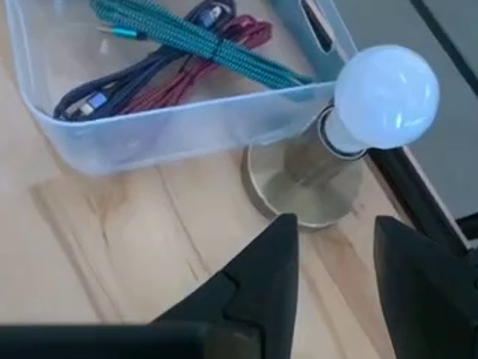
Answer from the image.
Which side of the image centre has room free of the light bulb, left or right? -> Left.
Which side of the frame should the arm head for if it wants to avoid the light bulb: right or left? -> Left.
